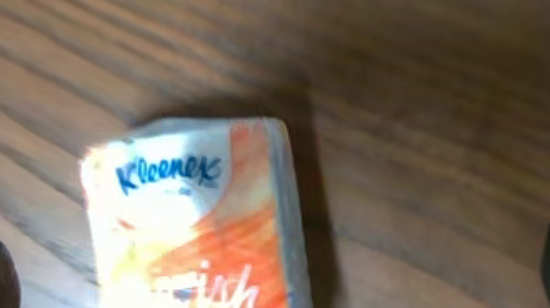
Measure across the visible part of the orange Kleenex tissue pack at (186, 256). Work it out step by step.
Physical span: about 5.5 cm
Opposite edges: (97, 268), (301, 242)
Span in pixels = sqrt((301 - 97)^2 + (268 - 242)^2) = 206 px
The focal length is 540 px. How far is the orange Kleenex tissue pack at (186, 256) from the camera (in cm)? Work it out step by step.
Depth = focal length * physical span / span in pixels = 540 * 5.5 / 206 = 14.4 cm
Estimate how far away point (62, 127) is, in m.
0.173
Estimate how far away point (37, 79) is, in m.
0.176
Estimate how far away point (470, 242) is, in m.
0.155
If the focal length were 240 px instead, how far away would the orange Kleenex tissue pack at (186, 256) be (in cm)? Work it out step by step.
Depth = focal length * physical span / span in pixels = 240 * 5.5 / 206 = 6.4 cm
